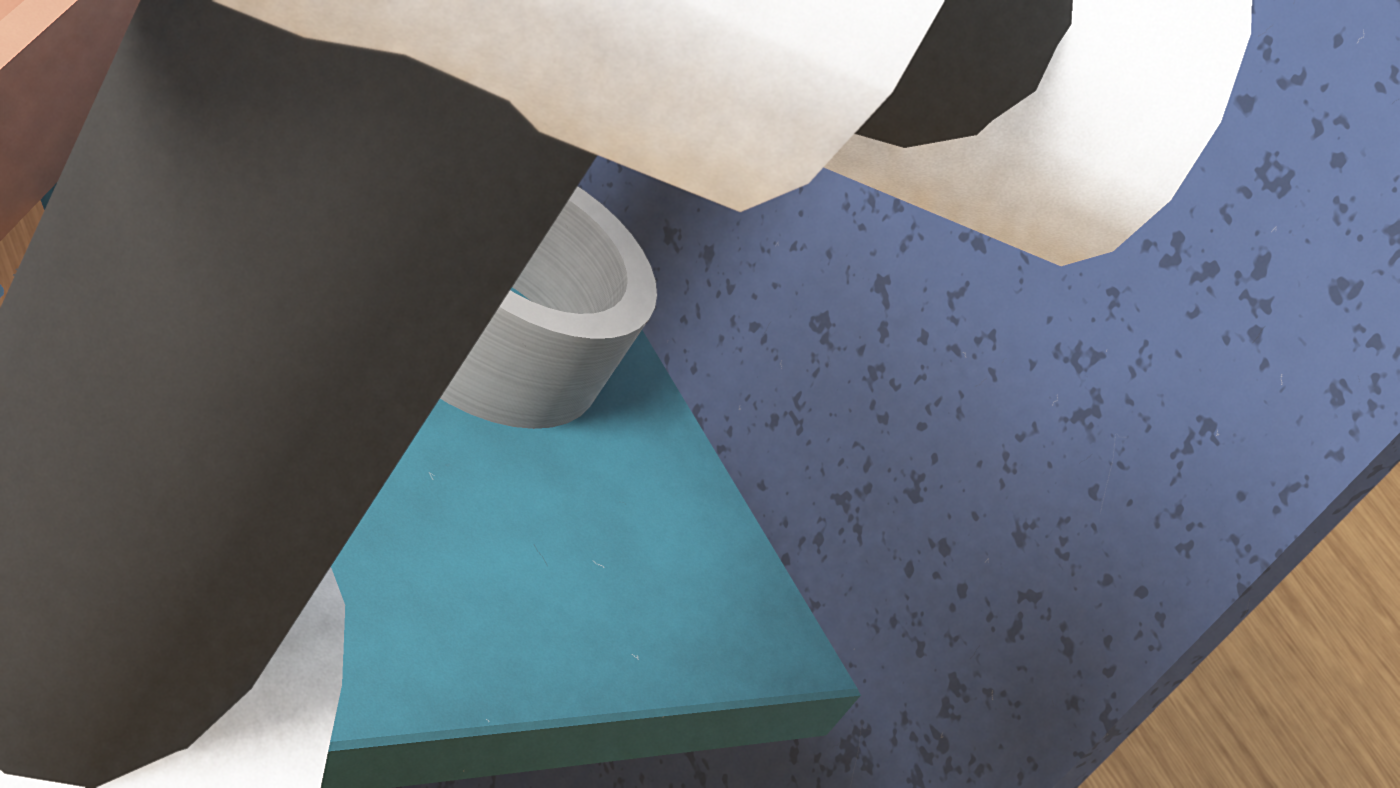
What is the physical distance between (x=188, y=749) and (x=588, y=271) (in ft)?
1.441

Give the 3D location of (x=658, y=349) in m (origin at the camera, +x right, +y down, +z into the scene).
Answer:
(-0.022, -0.023, 1.152)

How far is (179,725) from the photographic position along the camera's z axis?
0.426m

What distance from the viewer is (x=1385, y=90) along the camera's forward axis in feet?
2.728

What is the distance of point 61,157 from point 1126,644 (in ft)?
1.538

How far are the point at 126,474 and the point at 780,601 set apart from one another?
46.7 cm

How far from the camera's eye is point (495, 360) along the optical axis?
789 mm

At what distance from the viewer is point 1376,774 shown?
6.965 feet

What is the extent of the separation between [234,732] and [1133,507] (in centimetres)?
55.0

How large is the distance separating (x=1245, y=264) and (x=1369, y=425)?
0.085m

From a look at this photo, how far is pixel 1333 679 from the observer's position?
2.210 meters

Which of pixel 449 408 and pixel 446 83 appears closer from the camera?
pixel 446 83

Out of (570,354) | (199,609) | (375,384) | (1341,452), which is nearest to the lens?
(375,384)

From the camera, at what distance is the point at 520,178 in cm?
34.0

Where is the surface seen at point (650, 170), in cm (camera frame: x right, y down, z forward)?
(-0.8, -3.4, 33.8)

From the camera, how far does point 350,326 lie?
0.351 m

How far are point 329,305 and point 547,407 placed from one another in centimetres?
46.3

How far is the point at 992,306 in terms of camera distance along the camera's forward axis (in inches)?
38.50

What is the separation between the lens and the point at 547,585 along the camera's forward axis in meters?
0.758

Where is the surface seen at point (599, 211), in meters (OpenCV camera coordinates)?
(-0.039, -0.071, 0.855)

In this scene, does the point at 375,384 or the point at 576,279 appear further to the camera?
the point at 576,279

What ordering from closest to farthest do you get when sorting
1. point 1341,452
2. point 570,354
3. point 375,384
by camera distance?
point 375,384 → point 570,354 → point 1341,452
